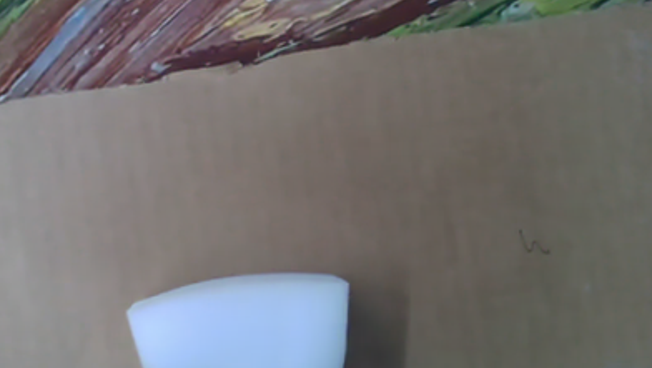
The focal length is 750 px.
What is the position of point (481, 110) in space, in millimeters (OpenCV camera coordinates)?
(57, -27, 282)

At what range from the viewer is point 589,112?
0.287 m

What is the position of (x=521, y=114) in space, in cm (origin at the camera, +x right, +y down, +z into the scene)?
(7.1, -2.6, 28.4)

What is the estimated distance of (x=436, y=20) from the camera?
28.5cm

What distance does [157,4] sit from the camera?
273 millimetres

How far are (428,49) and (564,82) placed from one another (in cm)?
5.1

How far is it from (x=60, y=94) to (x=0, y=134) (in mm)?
26

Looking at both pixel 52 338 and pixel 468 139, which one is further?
pixel 468 139

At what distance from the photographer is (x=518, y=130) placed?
0.929 ft

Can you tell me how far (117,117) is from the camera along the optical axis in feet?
0.877

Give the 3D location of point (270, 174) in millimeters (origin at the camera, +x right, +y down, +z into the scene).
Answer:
(-20, -4, 272)

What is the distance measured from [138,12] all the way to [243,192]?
0.077 metres

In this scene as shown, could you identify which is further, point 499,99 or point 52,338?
point 499,99

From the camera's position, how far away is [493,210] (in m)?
0.280

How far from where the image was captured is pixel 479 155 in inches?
11.05

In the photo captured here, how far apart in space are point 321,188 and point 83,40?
0.335 ft

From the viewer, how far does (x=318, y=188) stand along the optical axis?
10.75 inches

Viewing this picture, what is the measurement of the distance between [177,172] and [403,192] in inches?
3.25

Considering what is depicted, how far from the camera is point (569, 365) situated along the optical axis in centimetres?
28.1

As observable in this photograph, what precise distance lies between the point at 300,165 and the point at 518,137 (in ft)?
0.264
